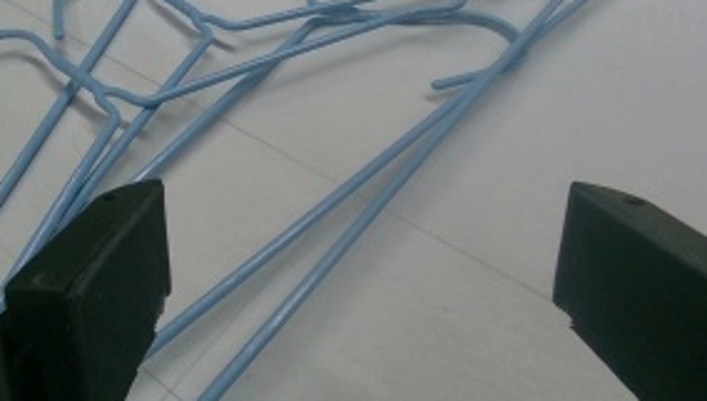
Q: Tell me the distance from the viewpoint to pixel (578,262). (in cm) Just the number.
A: 9.4
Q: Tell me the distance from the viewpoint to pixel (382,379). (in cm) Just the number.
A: 16.2
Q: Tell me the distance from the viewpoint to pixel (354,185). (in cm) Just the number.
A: 20.3
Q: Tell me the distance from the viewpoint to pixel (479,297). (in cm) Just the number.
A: 17.9
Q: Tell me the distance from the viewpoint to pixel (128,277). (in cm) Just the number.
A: 7.7
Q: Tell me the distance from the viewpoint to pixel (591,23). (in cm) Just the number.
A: 27.3
